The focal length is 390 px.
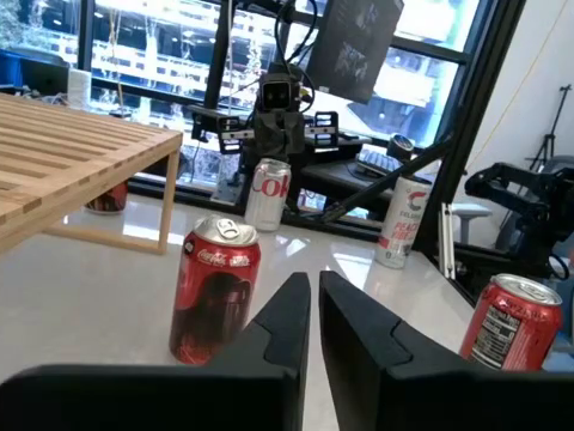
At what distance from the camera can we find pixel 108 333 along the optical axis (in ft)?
1.160

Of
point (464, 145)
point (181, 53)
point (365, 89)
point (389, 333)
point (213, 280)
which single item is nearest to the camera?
point (389, 333)

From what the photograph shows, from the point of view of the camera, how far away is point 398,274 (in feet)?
2.153

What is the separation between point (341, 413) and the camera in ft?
0.266

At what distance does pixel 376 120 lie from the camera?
11.508 feet

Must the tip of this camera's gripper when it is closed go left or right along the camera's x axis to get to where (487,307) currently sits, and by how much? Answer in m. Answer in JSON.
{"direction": "right", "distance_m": 0.174}

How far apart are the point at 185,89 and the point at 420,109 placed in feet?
6.660

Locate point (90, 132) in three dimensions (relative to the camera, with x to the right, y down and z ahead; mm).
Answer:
(-180, -76, 348)

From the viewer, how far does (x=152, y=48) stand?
292.5 cm

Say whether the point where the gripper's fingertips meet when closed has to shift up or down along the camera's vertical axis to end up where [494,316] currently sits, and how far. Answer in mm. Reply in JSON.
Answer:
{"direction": "down", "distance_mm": 69}

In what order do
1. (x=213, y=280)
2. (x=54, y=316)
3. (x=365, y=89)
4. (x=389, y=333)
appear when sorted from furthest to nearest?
(x=365, y=89), (x=54, y=316), (x=213, y=280), (x=389, y=333)

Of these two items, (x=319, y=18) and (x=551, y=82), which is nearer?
(x=319, y=18)

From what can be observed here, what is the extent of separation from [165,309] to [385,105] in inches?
133.52

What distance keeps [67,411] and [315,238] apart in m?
0.697

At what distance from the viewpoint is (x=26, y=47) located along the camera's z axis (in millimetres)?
2846

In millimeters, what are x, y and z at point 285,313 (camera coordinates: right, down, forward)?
(0, 20, 77)

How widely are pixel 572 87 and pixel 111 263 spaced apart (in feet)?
12.707

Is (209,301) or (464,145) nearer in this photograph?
(209,301)

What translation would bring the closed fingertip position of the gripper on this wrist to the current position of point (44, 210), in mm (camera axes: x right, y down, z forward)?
(-126, -23, 76)

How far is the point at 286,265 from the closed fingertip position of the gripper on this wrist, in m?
0.482

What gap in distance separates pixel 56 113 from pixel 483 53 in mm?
698

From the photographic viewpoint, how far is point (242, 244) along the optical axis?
11.84 inches

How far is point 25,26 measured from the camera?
110.68 inches

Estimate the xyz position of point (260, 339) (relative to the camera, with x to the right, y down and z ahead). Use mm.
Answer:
(-5, 21, 66)

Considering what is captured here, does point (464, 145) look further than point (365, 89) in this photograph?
No

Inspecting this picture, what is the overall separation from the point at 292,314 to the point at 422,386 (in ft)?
0.114

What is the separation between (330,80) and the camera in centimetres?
113.0
